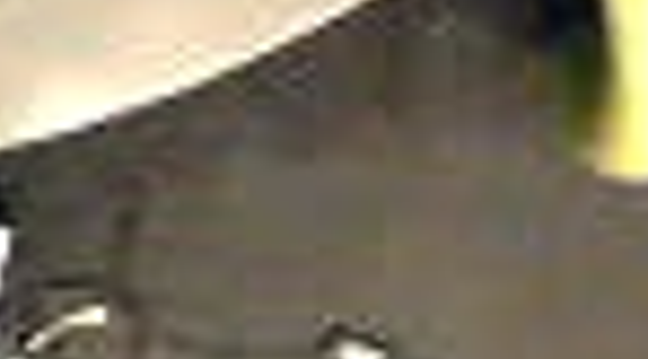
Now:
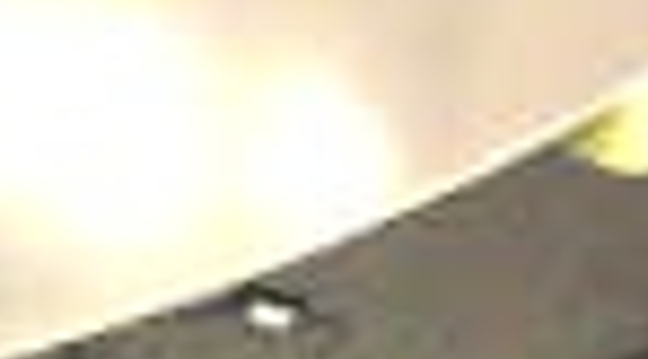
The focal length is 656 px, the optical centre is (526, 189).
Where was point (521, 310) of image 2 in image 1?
[614, 356]
